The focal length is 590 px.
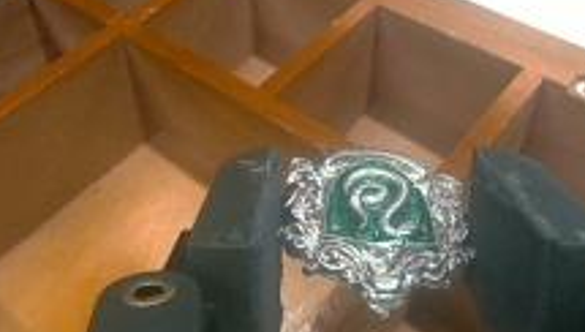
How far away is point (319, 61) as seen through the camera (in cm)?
19.7

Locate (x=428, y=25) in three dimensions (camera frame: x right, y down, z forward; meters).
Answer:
(0.046, -0.047, 0.198)

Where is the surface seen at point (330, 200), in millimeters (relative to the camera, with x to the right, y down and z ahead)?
(6, 5, 93)

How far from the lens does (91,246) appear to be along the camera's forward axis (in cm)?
21.6

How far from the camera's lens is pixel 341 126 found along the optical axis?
23.0cm

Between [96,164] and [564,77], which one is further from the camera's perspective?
[96,164]

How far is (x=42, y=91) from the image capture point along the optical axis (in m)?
0.20

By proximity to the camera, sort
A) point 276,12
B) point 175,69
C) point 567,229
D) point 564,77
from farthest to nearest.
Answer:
point 276,12 → point 175,69 → point 564,77 → point 567,229

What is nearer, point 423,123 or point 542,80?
point 542,80

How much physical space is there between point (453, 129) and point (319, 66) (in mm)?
57

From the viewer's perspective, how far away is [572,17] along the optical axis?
26.7cm

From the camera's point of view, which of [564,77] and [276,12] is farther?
[276,12]

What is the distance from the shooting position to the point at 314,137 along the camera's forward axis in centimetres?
17.1

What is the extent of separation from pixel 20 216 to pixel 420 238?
0.557 ft

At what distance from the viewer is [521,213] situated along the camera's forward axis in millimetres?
78

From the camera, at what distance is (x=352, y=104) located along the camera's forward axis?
9.01 inches

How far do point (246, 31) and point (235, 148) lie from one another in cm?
7.7

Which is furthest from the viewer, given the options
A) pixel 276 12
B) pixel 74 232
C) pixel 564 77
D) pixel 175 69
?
pixel 276 12

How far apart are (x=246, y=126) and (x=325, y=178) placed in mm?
97

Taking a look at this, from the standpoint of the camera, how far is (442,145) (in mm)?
224

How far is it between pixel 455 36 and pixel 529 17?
0.330 feet

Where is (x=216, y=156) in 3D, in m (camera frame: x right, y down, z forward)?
(-0.027, -0.003, 0.219)

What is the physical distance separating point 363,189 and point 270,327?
0.087 ft
